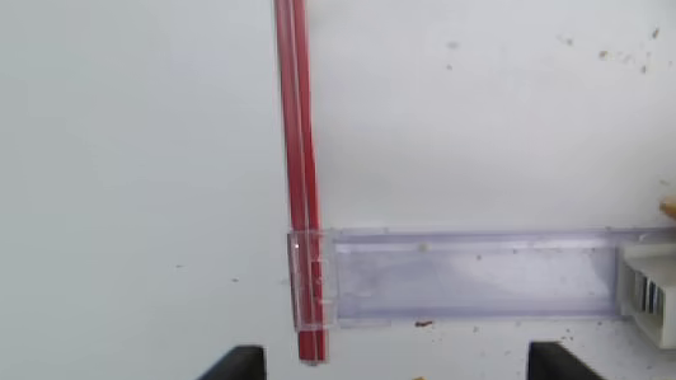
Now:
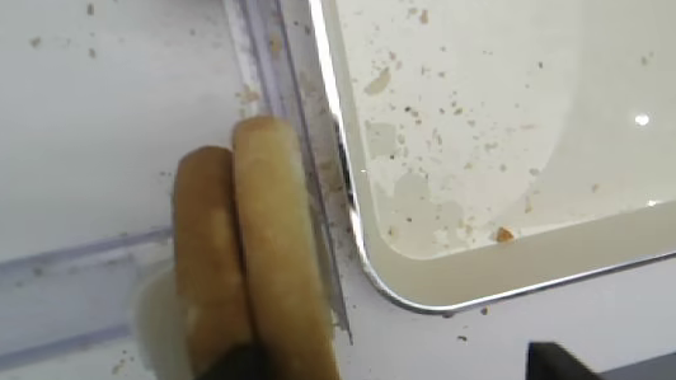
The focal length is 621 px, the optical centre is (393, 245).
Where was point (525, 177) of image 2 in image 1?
out of view
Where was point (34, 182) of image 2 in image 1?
[556, 169]
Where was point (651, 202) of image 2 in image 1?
out of view
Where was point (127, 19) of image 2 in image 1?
out of view
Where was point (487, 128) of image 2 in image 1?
out of view
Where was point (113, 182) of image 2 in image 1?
[617, 181]
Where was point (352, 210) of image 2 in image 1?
out of view
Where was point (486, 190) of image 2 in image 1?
out of view
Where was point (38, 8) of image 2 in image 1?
[615, 26]
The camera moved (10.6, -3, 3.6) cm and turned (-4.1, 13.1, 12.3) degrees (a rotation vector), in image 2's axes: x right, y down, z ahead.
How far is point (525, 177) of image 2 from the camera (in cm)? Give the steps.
In image 1: out of view, so can't triangulate
Depth by eye ≈ 22.4 cm
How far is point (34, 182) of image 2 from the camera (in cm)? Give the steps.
In image 1: (556, 169)
Lens distortion: small
Corrected for the turn = (556, 169) rotated by (4.1, -13.1, -12.3) degrees = (388, 109)
Shift in x = 388 − 34 = 354 px
Pixels from centre = 388 − 393 = -5 px
Depth = (focal length × move right − pixels from centre × move ahead) / shift = (621 × 10.6 − (-5) × 3.6) / 354 = (6582.6 − (-18)) / 354 = 6600.6 / 354 = 18.6 cm
